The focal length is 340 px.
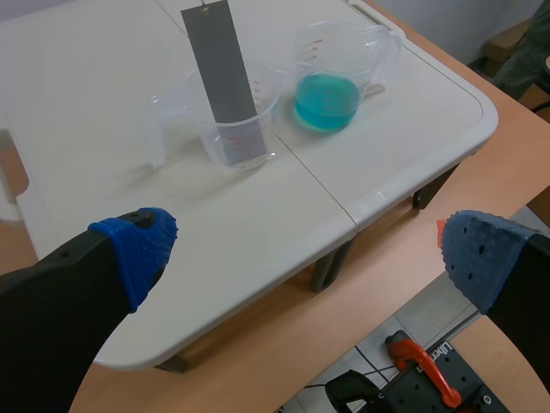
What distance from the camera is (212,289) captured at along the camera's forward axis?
30.7 cm

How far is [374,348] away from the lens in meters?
1.134

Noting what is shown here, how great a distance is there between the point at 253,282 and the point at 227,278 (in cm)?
2.5

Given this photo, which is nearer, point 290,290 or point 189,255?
point 189,255

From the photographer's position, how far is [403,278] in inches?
21.95

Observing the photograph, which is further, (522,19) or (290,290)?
(522,19)

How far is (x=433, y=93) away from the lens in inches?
17.62

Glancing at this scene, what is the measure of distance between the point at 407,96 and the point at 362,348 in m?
0.926

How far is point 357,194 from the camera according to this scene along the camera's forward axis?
1.191 feet

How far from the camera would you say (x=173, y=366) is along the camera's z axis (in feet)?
1.333

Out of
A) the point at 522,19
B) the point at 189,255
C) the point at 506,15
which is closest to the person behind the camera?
the point at 189,255

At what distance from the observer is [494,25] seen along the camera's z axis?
206.4cm

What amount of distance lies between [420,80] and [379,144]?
0.140 m

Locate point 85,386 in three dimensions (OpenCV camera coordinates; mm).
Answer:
(-265, 239, 460)

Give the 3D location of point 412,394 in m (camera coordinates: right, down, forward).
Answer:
(0.181, 0.244, 0.450)

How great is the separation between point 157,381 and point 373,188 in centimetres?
38.9

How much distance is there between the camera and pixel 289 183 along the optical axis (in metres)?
0.367

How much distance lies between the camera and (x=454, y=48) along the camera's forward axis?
1966mm

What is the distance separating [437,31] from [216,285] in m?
1.917

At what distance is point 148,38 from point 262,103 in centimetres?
22.2

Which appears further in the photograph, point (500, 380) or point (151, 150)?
point (500, 380)

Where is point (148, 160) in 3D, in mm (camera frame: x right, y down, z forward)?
(-145, -59, 377)

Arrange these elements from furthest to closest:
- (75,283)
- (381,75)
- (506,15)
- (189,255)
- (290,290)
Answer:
1. (506,15)
2. (290,290)
3. (381,75)
4. (189,255)
5. (75,283)
